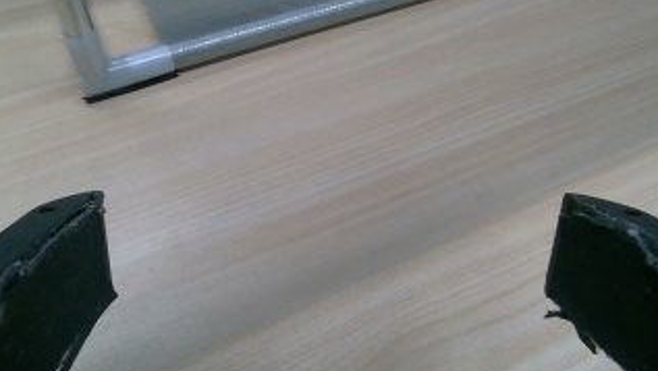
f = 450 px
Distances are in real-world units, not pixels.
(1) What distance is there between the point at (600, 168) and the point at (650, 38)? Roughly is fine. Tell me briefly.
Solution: About 9 cm apart.
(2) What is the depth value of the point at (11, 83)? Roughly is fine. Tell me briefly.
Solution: About 17 cm.
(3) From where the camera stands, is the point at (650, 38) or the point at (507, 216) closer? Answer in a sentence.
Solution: The point at (507, 216) is closest.
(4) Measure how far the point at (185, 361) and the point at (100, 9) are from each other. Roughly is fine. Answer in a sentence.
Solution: I get 17 cm.
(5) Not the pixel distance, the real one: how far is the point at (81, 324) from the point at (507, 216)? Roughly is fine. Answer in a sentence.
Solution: They're about 13 cm apart.
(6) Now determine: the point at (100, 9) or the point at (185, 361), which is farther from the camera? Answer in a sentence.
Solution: The point at (100, 9) is deeper.
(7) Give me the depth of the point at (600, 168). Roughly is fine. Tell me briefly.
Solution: Depth: 17 cm.
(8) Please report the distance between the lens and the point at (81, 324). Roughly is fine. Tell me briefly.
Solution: 8 cm, roughly.
